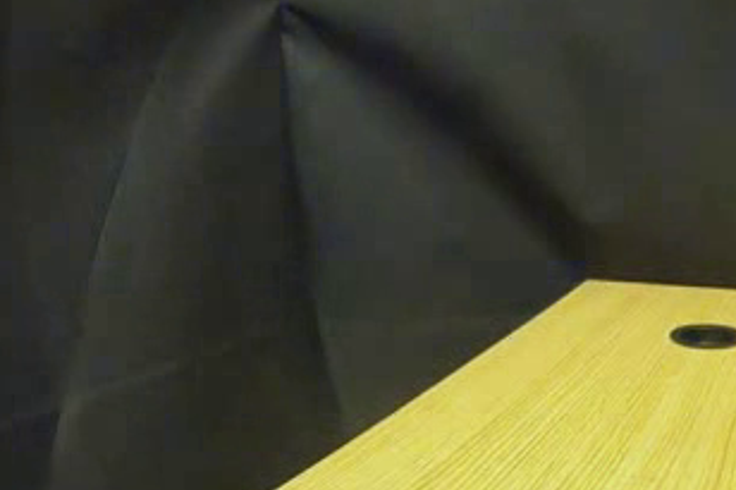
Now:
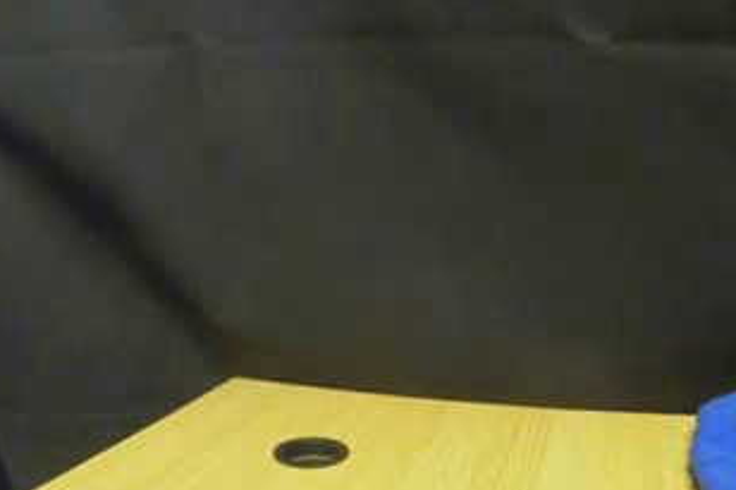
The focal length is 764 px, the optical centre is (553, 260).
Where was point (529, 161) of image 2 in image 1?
out of view
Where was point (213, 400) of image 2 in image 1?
[577, 298]
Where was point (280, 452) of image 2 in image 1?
[678, 338]
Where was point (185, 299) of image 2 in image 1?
[549, 200]
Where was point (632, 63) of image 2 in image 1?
out of view
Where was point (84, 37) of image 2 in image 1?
out of view
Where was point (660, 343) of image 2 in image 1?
out of view
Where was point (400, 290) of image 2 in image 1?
out of view
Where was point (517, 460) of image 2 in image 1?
out of view
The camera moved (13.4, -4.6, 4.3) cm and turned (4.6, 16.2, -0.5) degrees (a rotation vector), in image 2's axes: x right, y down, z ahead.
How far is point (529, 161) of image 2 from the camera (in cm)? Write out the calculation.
Same point in image 1: out of view, so can't triangulate
Depth ≈ 57.8 cm
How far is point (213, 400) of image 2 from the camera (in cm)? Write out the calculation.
Same point in image 1: (577, 298)
Lens distortion: too large to triangulate
Depth ≈ 60.5 cm
